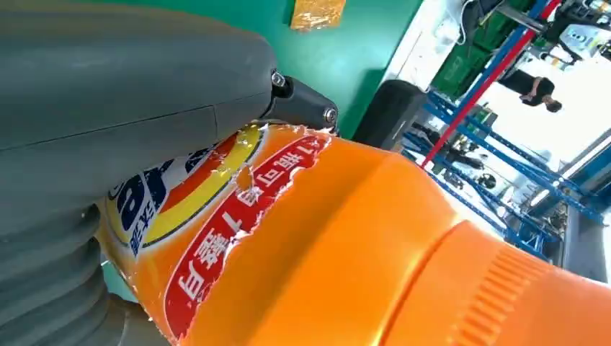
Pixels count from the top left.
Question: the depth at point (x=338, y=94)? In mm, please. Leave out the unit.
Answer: 647

